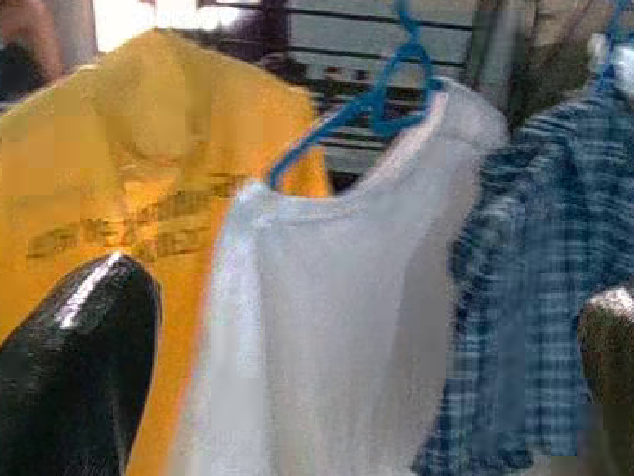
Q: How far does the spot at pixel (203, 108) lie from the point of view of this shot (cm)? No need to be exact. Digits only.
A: 56
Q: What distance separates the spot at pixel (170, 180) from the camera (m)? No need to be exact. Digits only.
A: 0.57
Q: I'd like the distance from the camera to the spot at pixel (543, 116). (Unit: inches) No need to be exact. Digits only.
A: 19
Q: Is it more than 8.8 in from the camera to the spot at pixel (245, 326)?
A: yes
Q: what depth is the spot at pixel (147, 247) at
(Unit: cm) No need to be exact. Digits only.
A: 58
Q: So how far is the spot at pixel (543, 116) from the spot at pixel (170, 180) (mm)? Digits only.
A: 299
